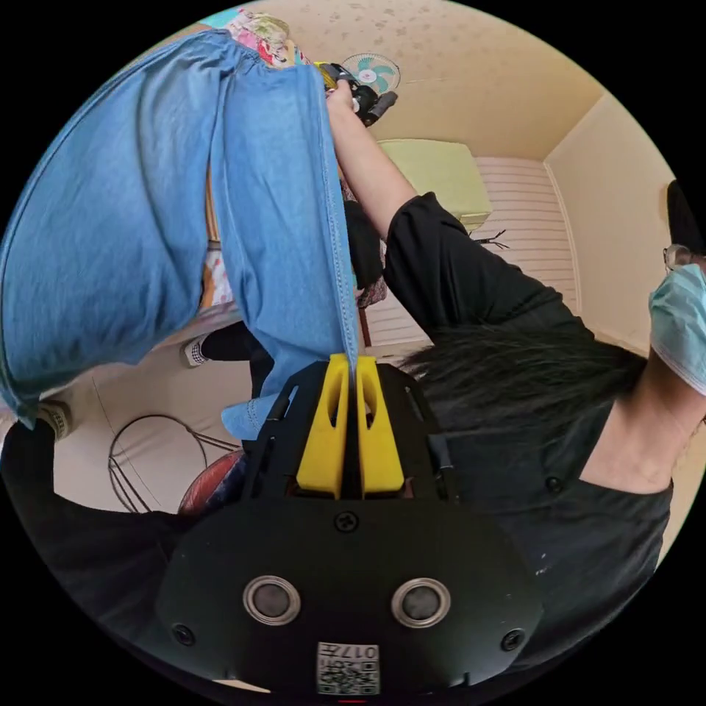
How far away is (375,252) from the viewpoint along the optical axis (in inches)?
32.91
